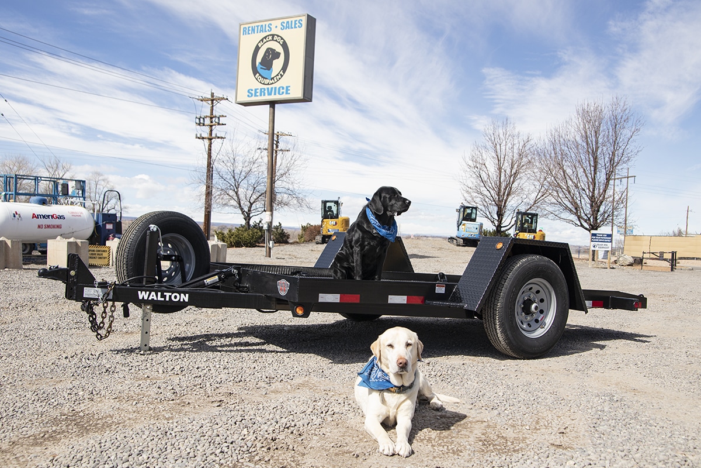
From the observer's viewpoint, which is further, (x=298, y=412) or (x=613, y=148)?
(x=613, y=148)

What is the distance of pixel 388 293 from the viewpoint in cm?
467

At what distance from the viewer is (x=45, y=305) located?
7.56 m

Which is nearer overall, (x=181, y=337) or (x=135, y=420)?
(x=135, y=420)

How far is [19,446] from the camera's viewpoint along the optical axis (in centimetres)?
276

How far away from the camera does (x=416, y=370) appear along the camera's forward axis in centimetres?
321

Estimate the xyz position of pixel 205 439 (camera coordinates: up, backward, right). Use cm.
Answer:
(-111, -284, -79)

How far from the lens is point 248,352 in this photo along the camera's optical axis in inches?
195

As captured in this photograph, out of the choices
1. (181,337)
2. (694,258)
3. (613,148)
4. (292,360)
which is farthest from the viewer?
(694,258)

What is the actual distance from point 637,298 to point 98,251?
45.2ft

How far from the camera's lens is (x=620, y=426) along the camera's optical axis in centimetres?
323

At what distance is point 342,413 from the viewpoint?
3.35 m

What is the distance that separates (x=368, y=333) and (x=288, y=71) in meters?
17.3

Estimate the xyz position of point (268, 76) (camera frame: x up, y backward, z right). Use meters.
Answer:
(6.53, -21.84, -3.42)

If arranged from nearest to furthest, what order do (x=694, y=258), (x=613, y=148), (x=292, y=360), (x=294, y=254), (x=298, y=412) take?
(x=298, y=412) < (x=292, y=360) < (x=294, y=254) < (x=613, y=148) < (x=694, y=258)

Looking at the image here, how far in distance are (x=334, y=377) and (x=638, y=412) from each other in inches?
85.6

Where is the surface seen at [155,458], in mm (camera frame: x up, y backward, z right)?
(-1111, -2600, -969)

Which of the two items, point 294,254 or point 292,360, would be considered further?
point 294,254

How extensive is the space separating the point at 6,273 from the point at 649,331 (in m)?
13.0

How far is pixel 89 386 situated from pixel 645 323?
7284mm

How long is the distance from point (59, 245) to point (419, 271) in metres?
11.3

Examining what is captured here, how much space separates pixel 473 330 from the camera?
658 centimetres

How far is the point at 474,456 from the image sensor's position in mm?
2791
